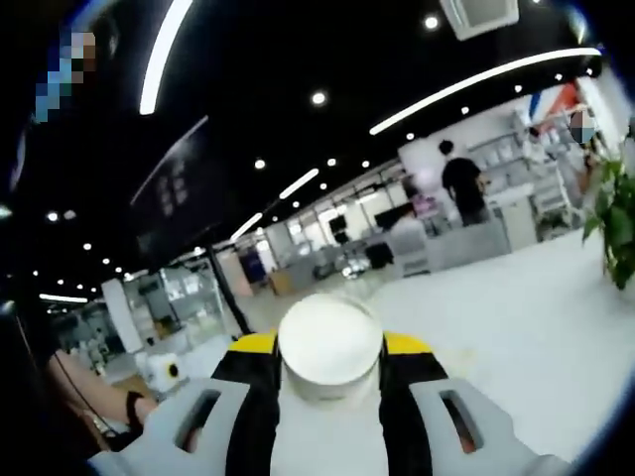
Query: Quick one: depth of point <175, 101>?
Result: 143.7 centimetres
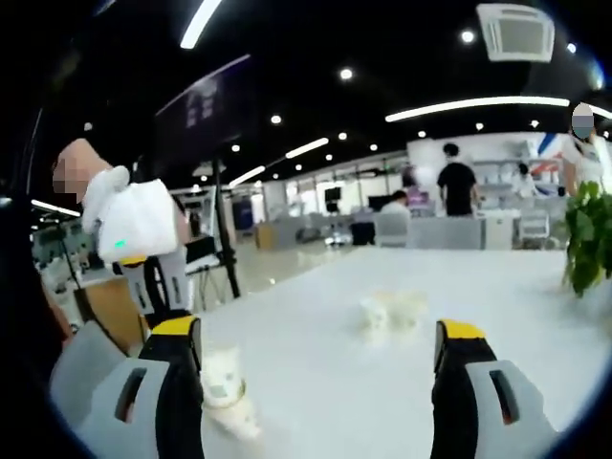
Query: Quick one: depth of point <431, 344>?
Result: 31.0 centimetres
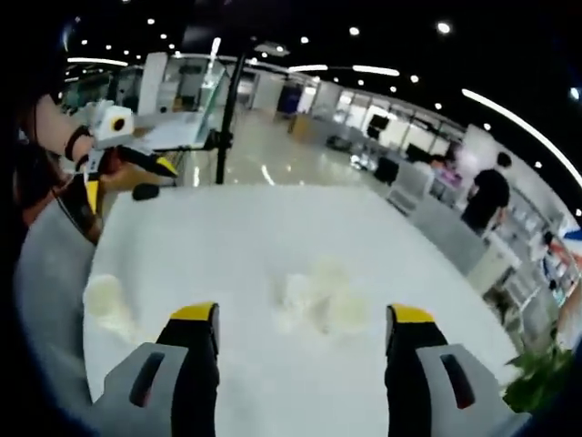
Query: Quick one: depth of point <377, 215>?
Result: 81.3 centimetres
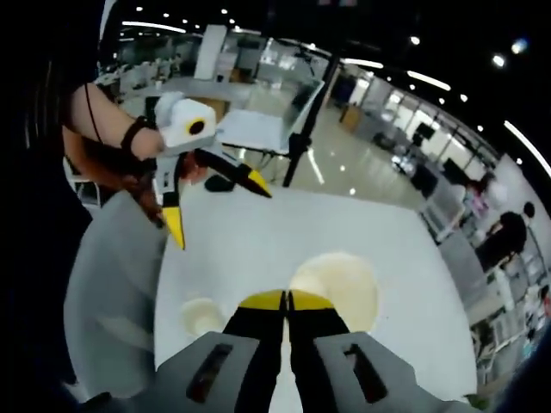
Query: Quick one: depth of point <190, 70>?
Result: 400.7 centimetres
